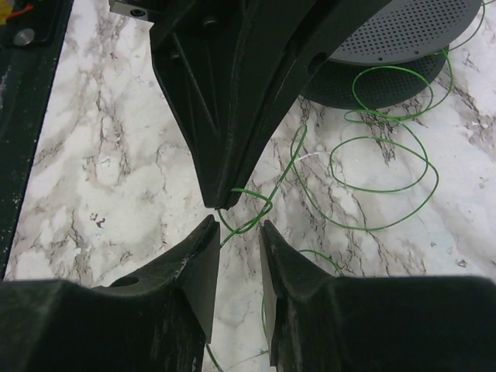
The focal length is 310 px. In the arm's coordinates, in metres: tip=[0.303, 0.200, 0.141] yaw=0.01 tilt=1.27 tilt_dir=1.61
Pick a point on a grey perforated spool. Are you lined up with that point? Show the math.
Grey perforated spool: pixel (411, 29)
Going straight down, the gripper lands at: (257, 267)
Gap right in the image: about 0.142 m
Gap up in the image: about 0.187 m
Image right, in the arm's axes = (cos(yaw), sin(yaw)) = (cos(0.01), sin(0.01)) = (1.000, 0.010)
Image up, in the arm's axes = (-sin(yaw), cos(yaw)) = (-0.010, 1.000)
Move = gap right * image right + gap up * image up = 0.142 * (1.000, 0.010) + 0.187 * (-0.010, 1.000) = (0.140, 0.188) m
Target = tip + move = (0.303, 0.200) + (0.140, 0.188) = (0.443, 0.388) m
Length of the move = sqrt(0.140^2 + 0.188^2) = 0.234 m
Lined up (within 0.02 m)? 0.234 >= 0.02, so no
